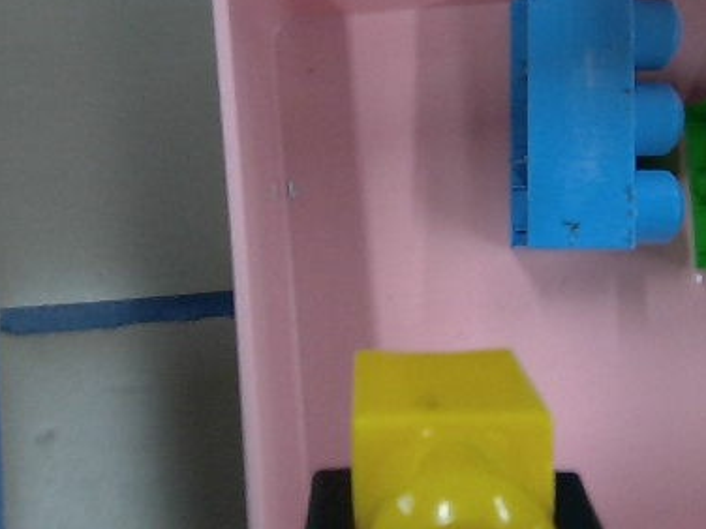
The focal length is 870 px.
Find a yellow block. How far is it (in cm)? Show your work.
Position in the image: (453, 481)
Edge pixels: (353, 500), (552, 500)
Apparent span = 552 - 353 = 199 px
Actual span: about 3.1 cm
Depth = focal length * actual span / apparent span = 870 * 3.1 / 199 = 13.6 cm
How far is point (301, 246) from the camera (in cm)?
32.4
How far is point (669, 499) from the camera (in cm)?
33.4
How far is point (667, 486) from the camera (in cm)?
33.4
